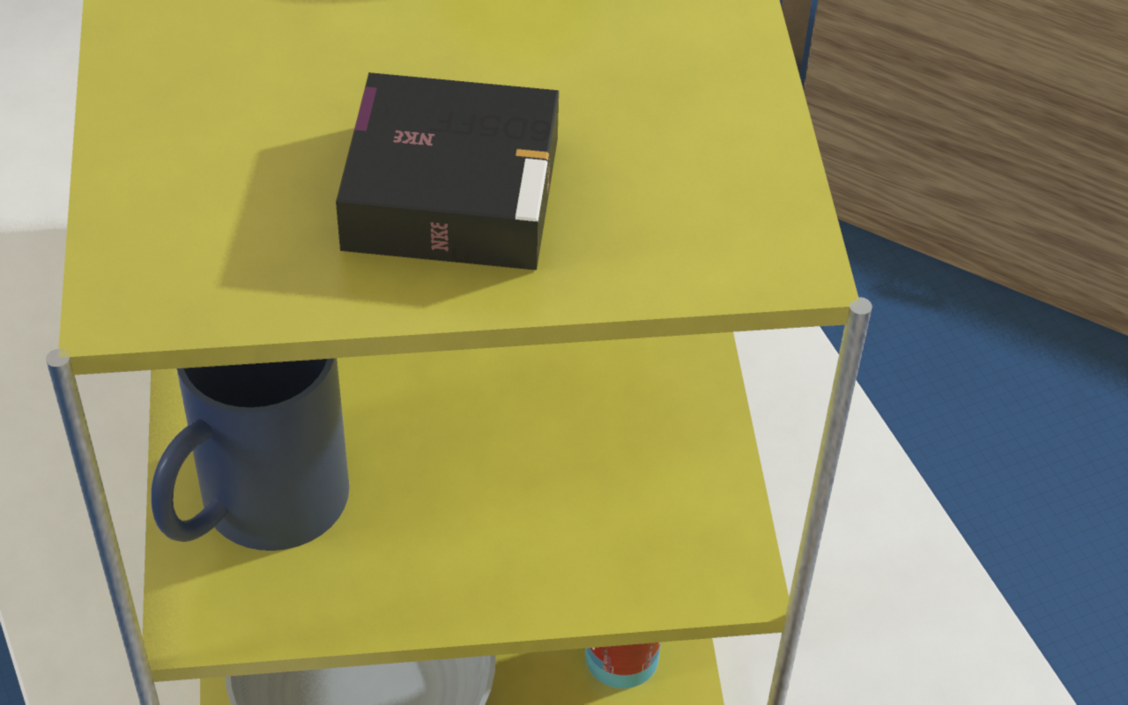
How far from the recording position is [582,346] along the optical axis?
1044 millimetres

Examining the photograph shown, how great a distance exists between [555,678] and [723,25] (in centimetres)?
45.9

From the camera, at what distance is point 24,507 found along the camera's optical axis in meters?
1.257

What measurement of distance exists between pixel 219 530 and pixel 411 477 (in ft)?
0.318

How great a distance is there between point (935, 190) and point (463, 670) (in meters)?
1.184

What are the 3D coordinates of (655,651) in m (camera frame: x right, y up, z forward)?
(0.053, -0.173, 1.157)

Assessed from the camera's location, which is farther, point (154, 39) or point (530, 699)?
point (530, 699)

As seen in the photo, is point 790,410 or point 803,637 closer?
point 803,637

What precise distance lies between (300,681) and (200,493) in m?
0.224

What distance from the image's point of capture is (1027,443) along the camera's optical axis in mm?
2096

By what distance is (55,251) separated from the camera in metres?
1.396

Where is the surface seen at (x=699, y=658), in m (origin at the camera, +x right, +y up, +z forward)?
(0.080, -0.182, 1.186)

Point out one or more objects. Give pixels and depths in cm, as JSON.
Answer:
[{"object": "mug", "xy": [258, 454], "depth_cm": 89.8}]

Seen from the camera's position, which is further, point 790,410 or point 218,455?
point 790,410

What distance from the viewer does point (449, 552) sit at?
96.0 cm

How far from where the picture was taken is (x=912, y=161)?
7.133 ft

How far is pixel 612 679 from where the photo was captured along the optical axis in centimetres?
116.6

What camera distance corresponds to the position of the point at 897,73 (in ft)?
6.886
